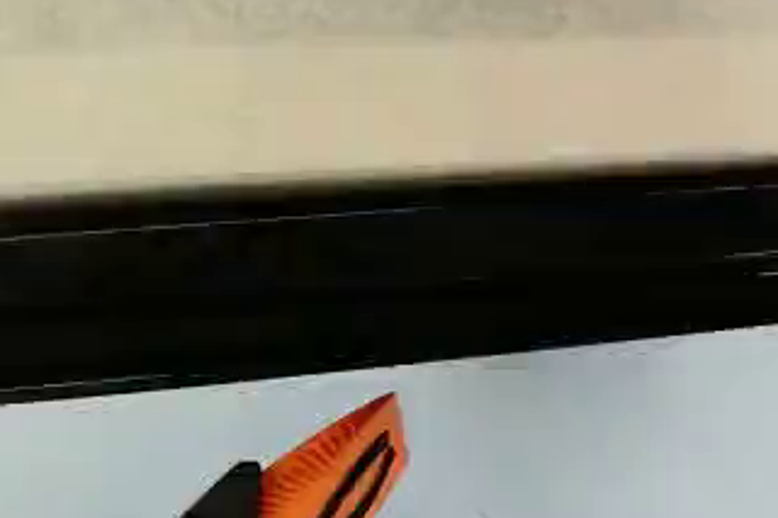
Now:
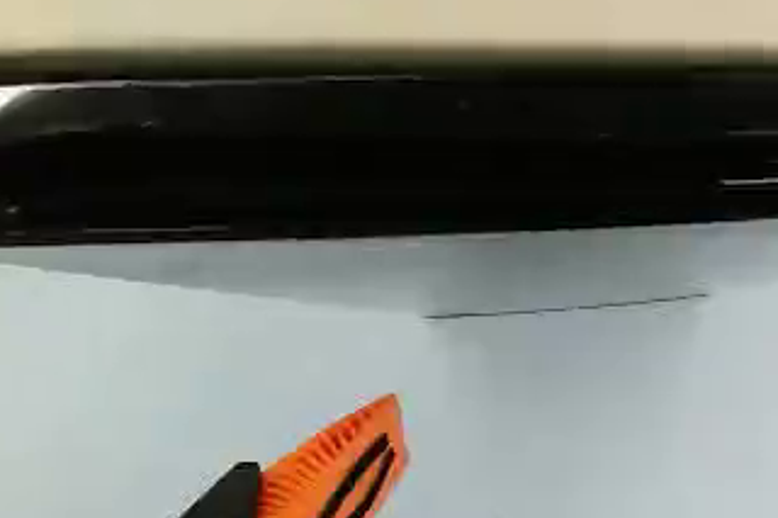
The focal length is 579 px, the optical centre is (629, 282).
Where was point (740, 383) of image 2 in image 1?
[728, 380]
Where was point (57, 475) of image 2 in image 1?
[37, 486]
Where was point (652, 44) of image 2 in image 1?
[577, 165]
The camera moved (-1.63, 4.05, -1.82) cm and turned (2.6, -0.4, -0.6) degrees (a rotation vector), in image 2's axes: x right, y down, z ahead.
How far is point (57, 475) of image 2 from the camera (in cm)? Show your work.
In image 1: (37, 486)
Lens distortion: too large to triangulate
Estimated depth ≈ 79.4 cm
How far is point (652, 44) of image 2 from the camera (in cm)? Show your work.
In image 1: (577, 165)
Lens distortion: small
Without the rotation = (577, 165) rotated by (-2.6, 0.4, 0.6) degrees = (583, 192)
Parallax in y = 192 - 44 = 148 px
Pixels from centre = 192 - 282 = -90 px
Depth = (focal length · move down - pixels from centre · move ahead) / parallax = (579 · 4.05 - (-90) · (-1.82)) / 148 = (2344.95 - 163.8) / 148 = 2181.15 / 148 = 14.7 cm
